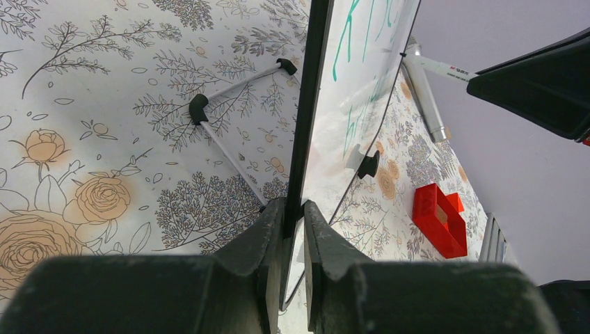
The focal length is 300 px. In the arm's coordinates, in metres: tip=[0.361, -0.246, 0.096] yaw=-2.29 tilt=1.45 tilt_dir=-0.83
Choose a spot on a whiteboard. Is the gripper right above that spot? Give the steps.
Whiteboard: at (355, 33)
Where the gripper would land: (210, 244)
Offset right in the picture ≈ -0.022 m (measured parallel to the ground, though from here the point appears right of the landing spot)
Offset up in the picture ≈ 0.051 m
Picture right, in the arm's axes = (cos(yaw), sin(yaw)) = (cos(-2.29), sin(-2.29)) = (-0.659, -0.752)
Picture up, in the arm's axes = (-sin(yaw), cos(yaw)) = (0.752, -0.659)
Move = offset right × picture right + offset up × picture up = -0.022 × (-0.659, -0.752) + 0.051 × (0.752, -0.659) = (0.053, -0.017) m
Goal = tip + move = (0.361, -0.246) + (0.053, -0.017) = (0.414, -0.263) m
Length of the move = √(0.053² + (-0.017)²) = 0.056 m
Lined up (within 0.02 m)? 0.056 ≥ 0.02, so no
